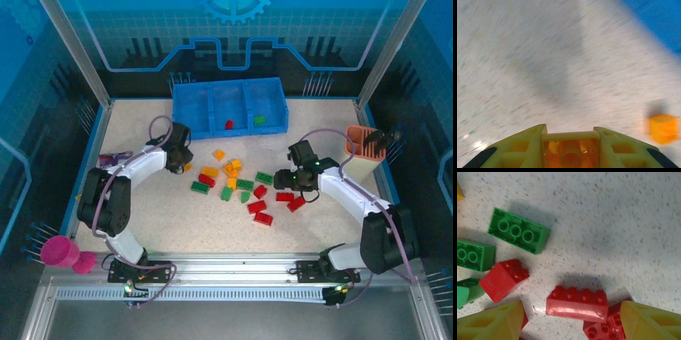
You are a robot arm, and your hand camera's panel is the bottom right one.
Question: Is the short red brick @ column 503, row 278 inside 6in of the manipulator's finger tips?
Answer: yes

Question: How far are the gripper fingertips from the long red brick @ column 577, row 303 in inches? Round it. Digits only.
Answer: 2

